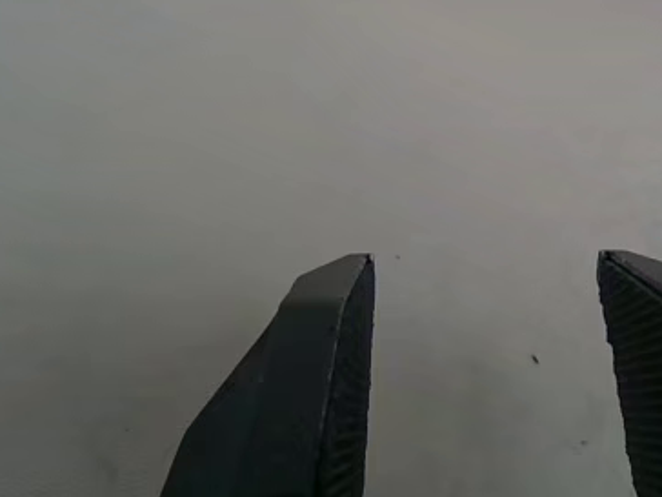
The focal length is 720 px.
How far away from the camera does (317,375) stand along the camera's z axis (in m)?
0.07

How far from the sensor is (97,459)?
112mm

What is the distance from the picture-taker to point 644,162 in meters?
0.20

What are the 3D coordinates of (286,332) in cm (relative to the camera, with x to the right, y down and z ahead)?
(-0.4, 0.9, 7.6)

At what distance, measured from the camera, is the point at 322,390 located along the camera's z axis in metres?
0.07

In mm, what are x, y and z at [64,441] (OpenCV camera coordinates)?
(-39, 29, 113)

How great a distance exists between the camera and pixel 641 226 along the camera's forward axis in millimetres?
177

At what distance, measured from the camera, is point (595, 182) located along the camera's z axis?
7.29 inches

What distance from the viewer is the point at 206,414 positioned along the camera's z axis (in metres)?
0.07

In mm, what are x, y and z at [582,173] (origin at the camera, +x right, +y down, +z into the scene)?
(68, -20, 187)

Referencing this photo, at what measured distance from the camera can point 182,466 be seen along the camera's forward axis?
0.07m

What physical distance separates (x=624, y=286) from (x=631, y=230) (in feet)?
0.32

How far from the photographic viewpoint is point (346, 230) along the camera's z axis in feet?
0.50
